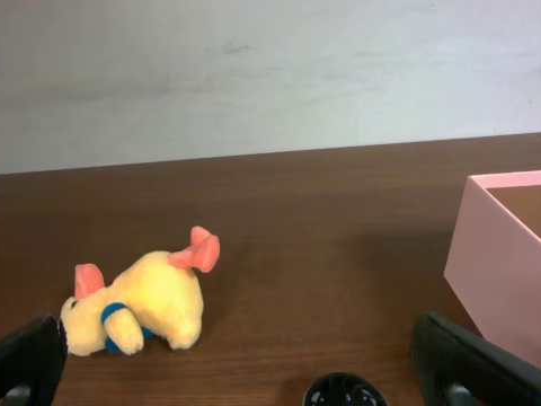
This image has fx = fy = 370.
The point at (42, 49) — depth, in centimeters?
Roughly 52.5 centimeters.
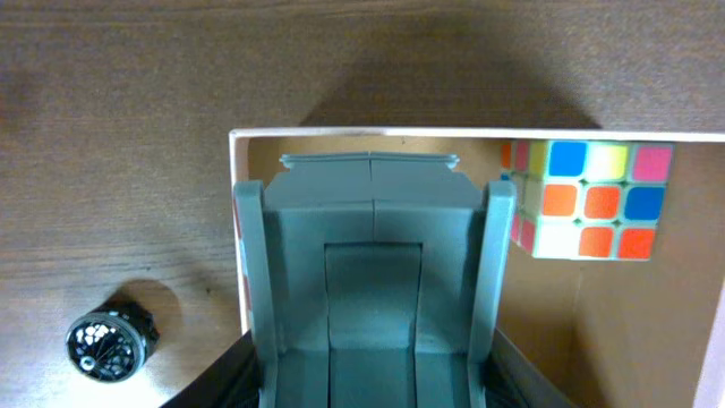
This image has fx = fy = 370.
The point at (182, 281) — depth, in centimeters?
Roughly 25.2 centimeters.
